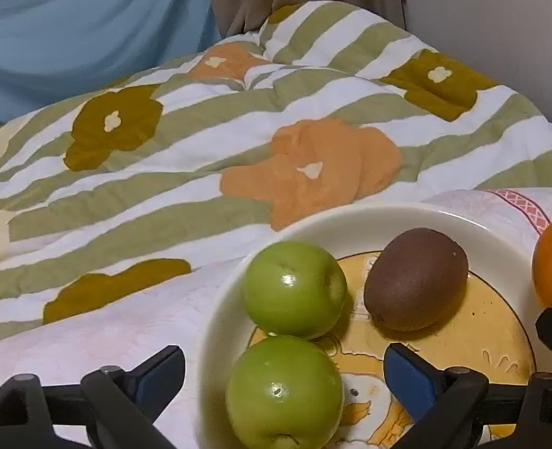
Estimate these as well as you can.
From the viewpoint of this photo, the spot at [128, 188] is 66.0 centimeters away.
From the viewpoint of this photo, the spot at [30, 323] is 51.7 centimeters away.
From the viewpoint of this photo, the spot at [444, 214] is 22.0 centimeters away.
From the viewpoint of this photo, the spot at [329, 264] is 19.6 centimeters away.
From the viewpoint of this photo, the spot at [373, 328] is 20.9 centimeters away.
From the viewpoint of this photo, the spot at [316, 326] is 19.1 centimeters away.
